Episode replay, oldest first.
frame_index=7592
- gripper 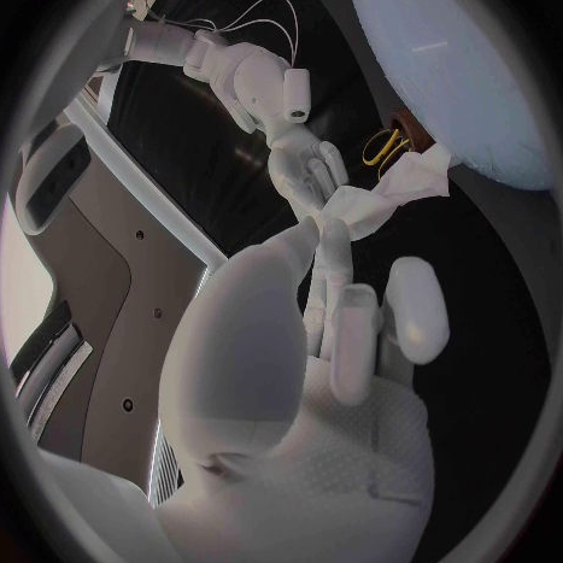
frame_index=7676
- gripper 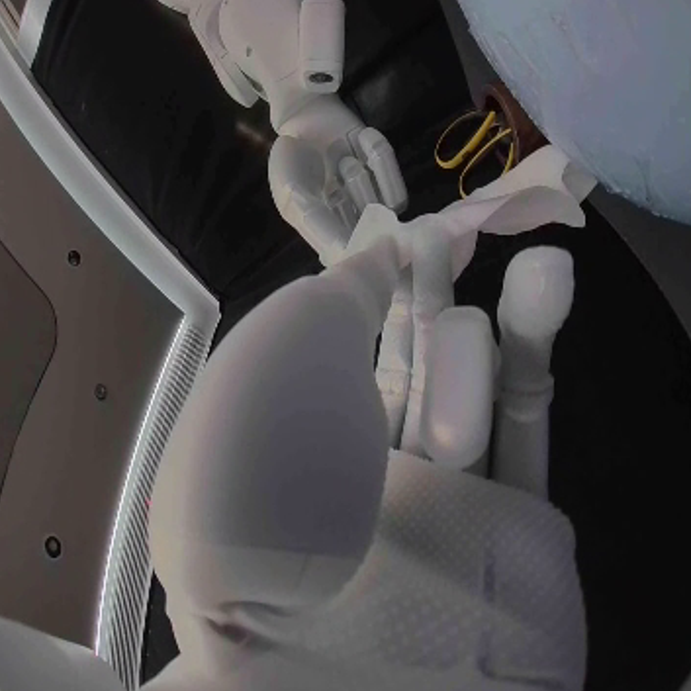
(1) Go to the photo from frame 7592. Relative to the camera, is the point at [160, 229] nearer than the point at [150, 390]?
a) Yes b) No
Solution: b)
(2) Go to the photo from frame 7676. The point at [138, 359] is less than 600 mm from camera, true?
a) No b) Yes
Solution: a)
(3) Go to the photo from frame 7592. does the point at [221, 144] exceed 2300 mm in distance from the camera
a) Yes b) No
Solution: b)
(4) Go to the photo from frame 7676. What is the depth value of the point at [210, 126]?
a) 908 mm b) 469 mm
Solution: a)
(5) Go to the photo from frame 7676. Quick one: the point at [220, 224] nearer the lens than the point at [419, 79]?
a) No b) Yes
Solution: a)
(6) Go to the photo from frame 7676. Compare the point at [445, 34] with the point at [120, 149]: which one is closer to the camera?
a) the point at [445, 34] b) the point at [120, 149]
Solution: a)
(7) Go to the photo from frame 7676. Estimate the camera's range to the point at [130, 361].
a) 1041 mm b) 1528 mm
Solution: a)
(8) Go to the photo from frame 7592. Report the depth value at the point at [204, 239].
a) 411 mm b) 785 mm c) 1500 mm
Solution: c)
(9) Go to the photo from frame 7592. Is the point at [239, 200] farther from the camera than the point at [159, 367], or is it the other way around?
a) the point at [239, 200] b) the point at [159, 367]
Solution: a)
